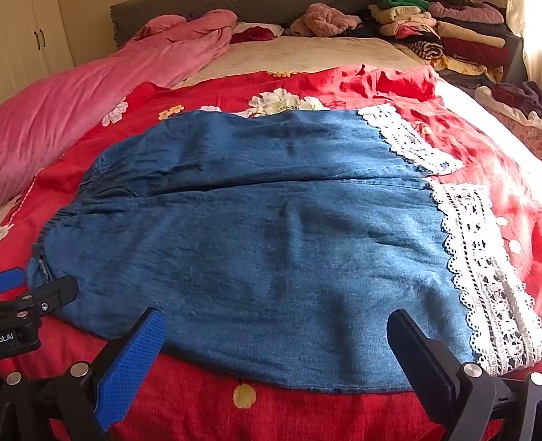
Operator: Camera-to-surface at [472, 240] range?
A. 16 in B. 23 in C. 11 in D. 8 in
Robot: D
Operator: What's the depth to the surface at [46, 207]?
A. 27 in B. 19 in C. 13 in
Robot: C
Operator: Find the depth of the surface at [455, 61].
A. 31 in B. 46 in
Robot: B
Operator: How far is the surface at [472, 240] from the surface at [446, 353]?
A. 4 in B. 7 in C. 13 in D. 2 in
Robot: B
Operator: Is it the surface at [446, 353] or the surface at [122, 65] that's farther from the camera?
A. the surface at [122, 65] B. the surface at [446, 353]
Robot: A
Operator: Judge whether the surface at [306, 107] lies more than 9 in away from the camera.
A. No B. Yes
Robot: B
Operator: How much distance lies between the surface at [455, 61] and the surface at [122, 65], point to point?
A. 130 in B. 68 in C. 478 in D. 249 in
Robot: B
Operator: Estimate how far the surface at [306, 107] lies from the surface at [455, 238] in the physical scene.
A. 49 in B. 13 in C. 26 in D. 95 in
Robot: B
